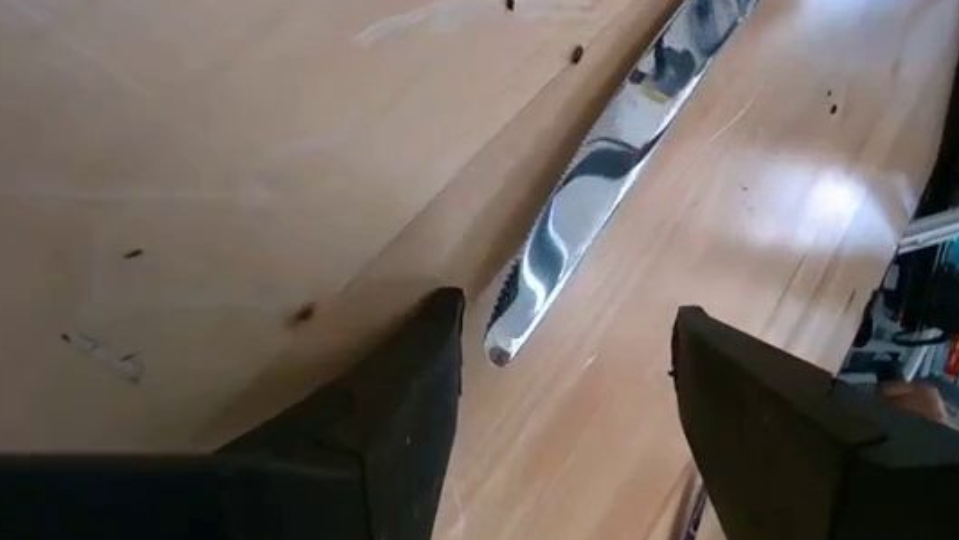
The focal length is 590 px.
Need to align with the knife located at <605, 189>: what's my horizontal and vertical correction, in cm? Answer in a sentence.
Move 0.9 cm right and 2.2 cm up to align with the knife located at <605, 189>.

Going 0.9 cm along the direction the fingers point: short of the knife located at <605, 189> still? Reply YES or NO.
YES

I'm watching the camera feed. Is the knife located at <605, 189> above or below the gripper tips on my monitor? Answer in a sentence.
The knife located at <605, 189> appears above the gripper tips in the image.

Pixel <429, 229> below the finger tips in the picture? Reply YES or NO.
NO.

